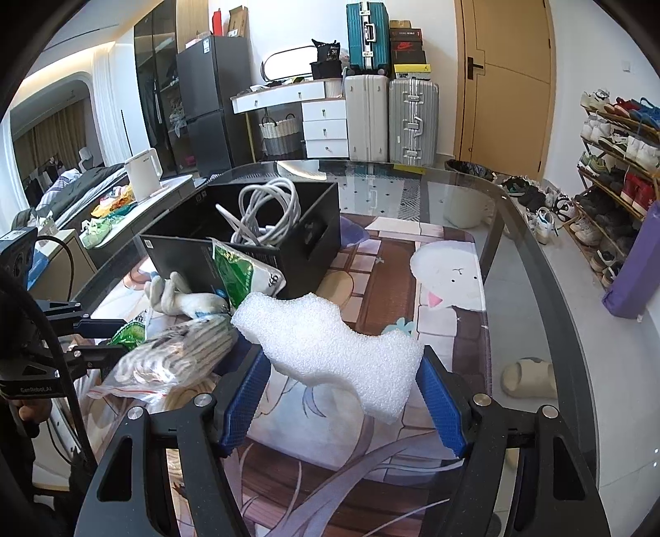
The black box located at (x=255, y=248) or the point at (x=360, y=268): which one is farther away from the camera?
Looks like the point at (x=360, y=268).
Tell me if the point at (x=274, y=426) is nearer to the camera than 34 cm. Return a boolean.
true
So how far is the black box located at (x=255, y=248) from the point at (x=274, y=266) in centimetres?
I'd say 1.7 cm.
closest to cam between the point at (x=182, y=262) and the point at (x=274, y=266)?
The closer one is the point at (x=274, y=266).
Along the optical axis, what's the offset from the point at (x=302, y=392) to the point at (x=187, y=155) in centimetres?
by 193.7 cm
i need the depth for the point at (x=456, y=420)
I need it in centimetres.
Maybe 6.6 cm.
